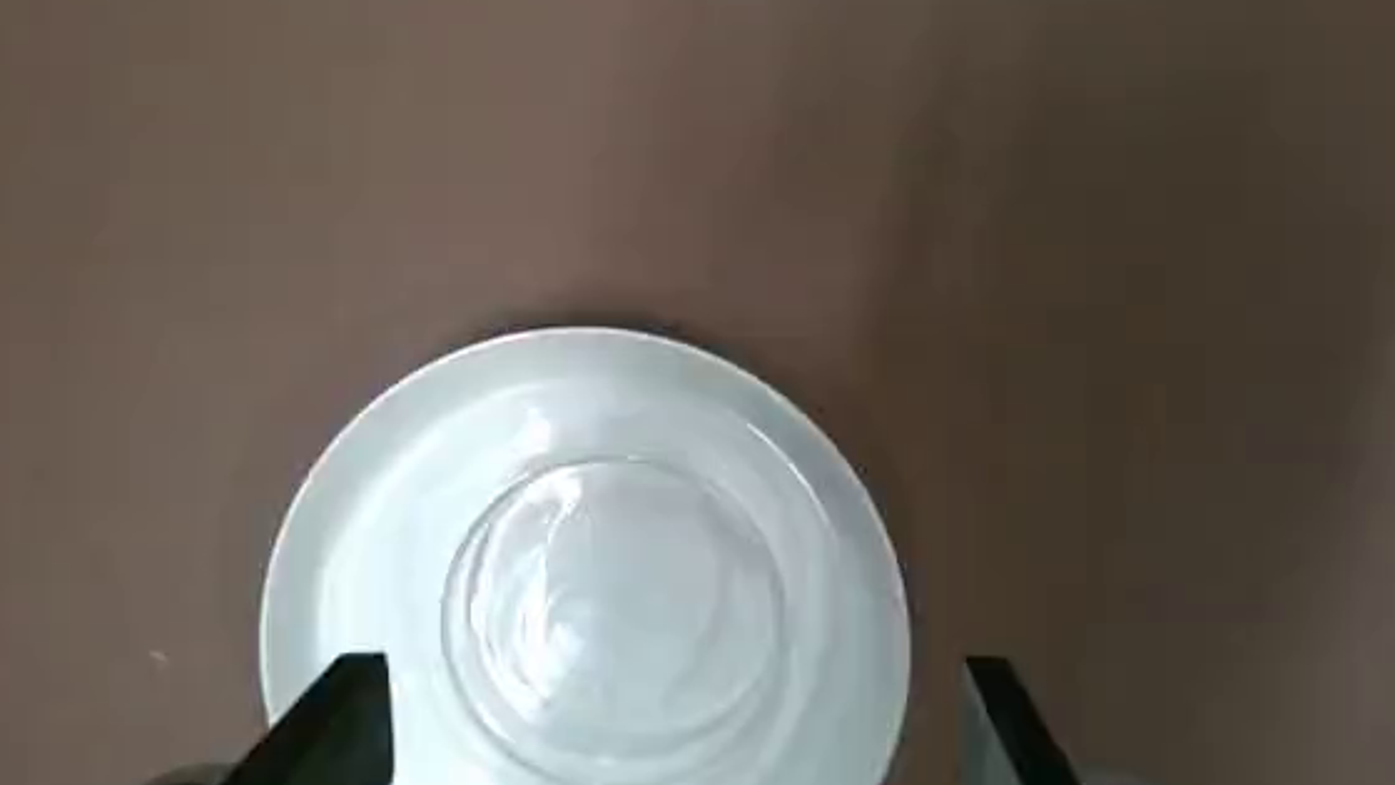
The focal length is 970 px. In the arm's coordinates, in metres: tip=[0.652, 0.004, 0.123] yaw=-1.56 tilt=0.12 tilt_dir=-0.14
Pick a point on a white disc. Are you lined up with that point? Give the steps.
White disc: pixel (619, 569)
Going straight down, the gripper lands at: (702, 530)
Gap right in the image ≈ -0.024 m
Gap up in the image ≈ -0.011 m
Image right, in the arm's axes = (cos(yaw), sin(yaw)) = (cos(-1.56), sin(-1.56)) = (0.011, -1.000)
Image up, in the arm's axes = (-sin(yaw), cos(yaw)) = (1.000, 0.011)
Move = gap right × image right + gap up × image up = -0.024 × (0.011, -1.000) + (-0.011) × (1.000, 0.011) = (-0.011, 0.024) m
Target = tip + move = (0.652, 0.004) + (-0.011, 0.024) = (0.641, 0.028) m
Distance to move = √((-0.011)² + 0.024²) = 0.026 m
Lined up (within 0.02 m)? 0.026 ≥ 0.02, so no
